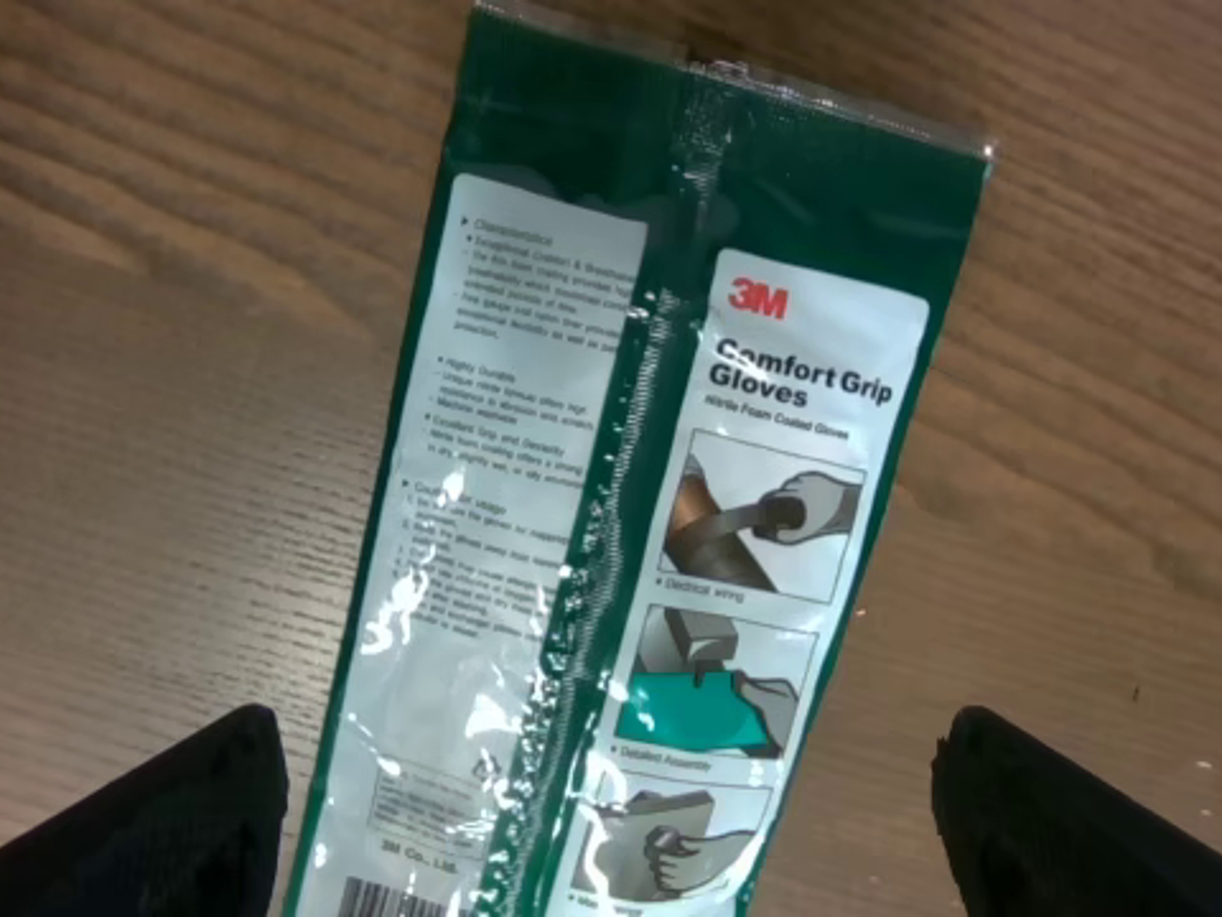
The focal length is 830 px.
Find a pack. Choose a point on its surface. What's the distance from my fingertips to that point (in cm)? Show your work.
Where the fingertips would meet: at (601, 752), depth ≈ 9.5 cm
Pack: at (701, 217), depth ≈ 21.2 cm
Ahead = object depth − fingertip depth = 21.2 − 9.5 = 11.7 cm
Right of the fingertips ≈ 2.4 cm
Down from the fingertips ≈ -9.5 cm
Straight-line distance = √(ahead² + right² + down²) = √(11.7² + 2.4² + (-9.5)²) = 15.3 cm
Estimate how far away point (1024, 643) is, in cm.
25.6
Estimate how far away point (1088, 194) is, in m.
0.23
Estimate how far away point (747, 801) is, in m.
0.24
